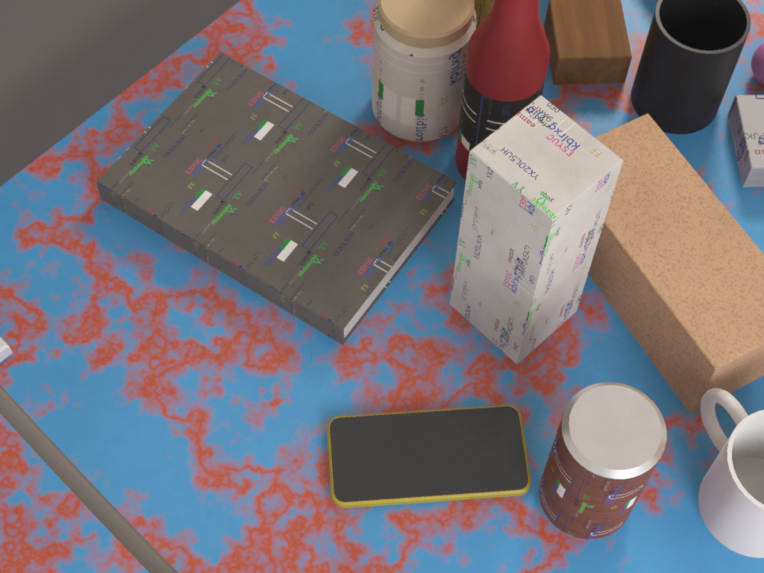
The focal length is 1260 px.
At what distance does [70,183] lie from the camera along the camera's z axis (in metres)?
1.022

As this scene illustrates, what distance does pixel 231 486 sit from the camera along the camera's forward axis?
89.4cm

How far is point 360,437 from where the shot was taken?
90.6 cm

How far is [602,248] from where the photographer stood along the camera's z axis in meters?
0.944

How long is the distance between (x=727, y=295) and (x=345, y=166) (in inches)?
12.31

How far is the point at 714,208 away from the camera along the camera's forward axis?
93.0 centimetres

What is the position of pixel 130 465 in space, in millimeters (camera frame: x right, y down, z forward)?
(-180, 128, 901)

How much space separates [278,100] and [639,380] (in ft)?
1.210

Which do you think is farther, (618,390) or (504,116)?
(504,116)

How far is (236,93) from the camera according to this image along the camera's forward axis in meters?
1.041

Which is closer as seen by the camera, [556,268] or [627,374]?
[556,268]

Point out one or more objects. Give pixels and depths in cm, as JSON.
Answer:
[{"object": "mug", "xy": [721, 482], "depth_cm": 83.9}, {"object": "can", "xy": [601, 459], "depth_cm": 77.8}]

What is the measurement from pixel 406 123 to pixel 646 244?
0.749ft

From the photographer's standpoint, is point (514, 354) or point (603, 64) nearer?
point (514, 354)

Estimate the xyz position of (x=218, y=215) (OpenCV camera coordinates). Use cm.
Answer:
(-12.7, -5.5, 98.0)

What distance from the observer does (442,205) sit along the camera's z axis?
1004mm

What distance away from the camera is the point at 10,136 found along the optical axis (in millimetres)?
1173

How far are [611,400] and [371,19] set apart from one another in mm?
468
